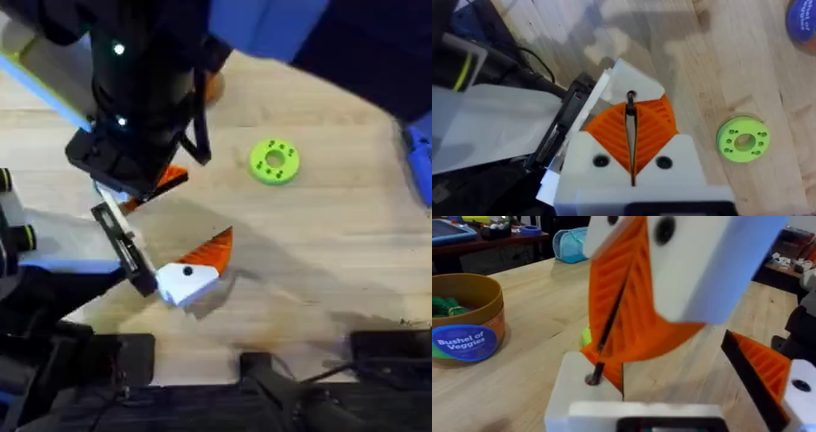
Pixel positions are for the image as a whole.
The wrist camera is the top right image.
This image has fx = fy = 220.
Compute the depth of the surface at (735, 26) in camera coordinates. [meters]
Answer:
0.353 m
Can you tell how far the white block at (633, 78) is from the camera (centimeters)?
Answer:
20.3 cm
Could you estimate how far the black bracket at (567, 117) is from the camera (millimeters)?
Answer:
198 mm
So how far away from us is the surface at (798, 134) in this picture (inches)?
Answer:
16.3 in
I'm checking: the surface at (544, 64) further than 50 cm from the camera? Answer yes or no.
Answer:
No
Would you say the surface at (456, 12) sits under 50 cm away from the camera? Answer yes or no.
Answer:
Yes
